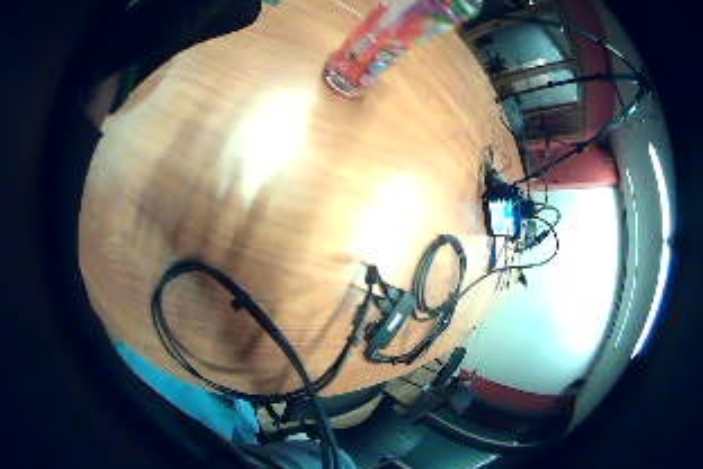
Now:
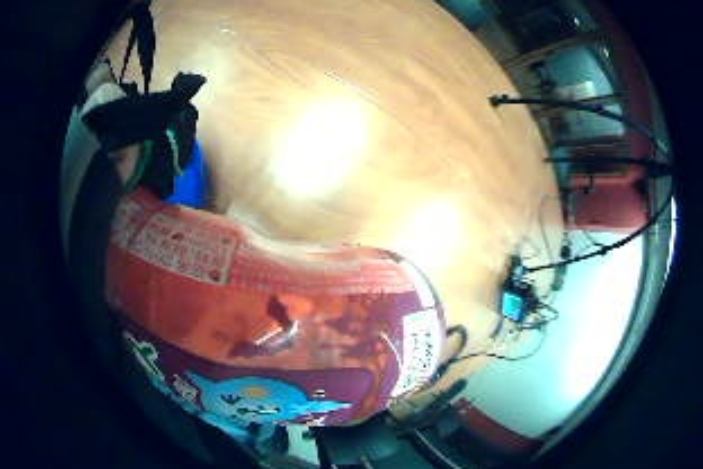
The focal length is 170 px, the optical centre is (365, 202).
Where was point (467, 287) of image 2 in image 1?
[449, 181]
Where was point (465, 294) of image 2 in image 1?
[449, 189]
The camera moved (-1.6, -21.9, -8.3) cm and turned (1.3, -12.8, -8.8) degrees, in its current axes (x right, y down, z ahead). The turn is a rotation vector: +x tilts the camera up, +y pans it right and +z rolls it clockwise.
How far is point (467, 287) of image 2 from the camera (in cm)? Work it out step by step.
Same point in image 1: (449, 181)
Lens distortion: too large to triangulate
Depth ≈ 35.8 cm
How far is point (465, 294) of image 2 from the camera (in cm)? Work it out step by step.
Same point in image 1: (449, 189)
Lens distortion: too large to triangulate
Depth ≈ 35.6 cm
